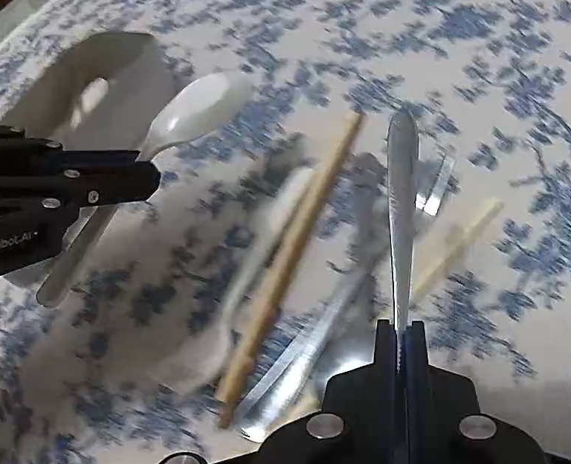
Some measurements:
Range to the spot at pixel (x=111, y=247)? Use mm. A rough figure will do. Number only.
287
Work out how far the spot at pixel (x=69, y=337) is from the camera's viewpoint. Use mm. A rough figure will do. Number only.
257
the camera and the spot at pixel (x=290, y=403) more than 100 millimetres apart? (Y/N)
Y.
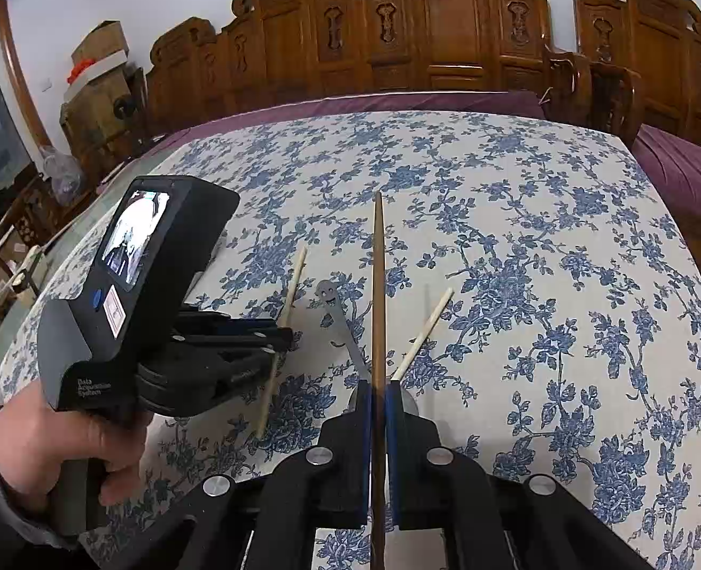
Range to the spot at pixel (x=236, y=410)? Use mm. A rough figure will do. Number only.
228
Work out how far the spot at pixel (x=525, y=340) is from the camera's viewpoint. Use mm. A rough figure will do. Number only.
216
the camera and the spot at pixel (x=641, y=399) more than 72 millimetres apart? (Y/N)
Y.
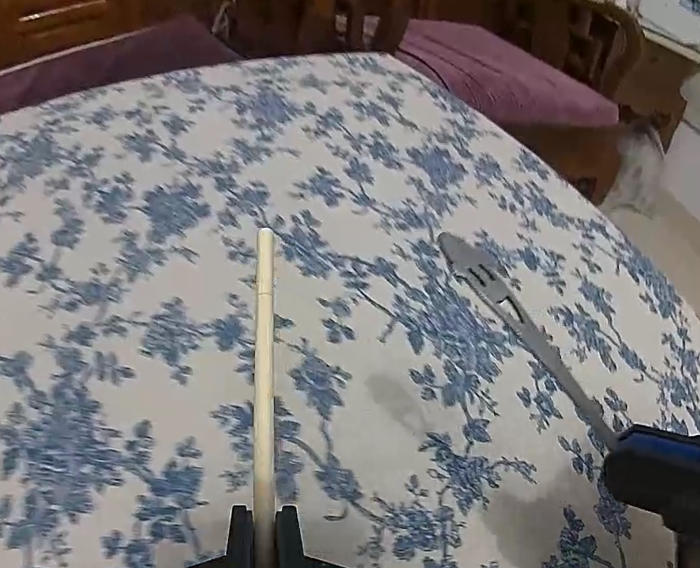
Range to the spot at pixel (x=672, y=272)? Use mm. A rough figure will do. Number only.
1347
Work out how far the spot at pixel (x=269, y=60) is from the camera's viewpoint. Use mm. A rough figure will do. Number only.
608
the camera and the spot at pixel (x=393, y=545) more than 400 millimetres apart? (Y/N)
N.
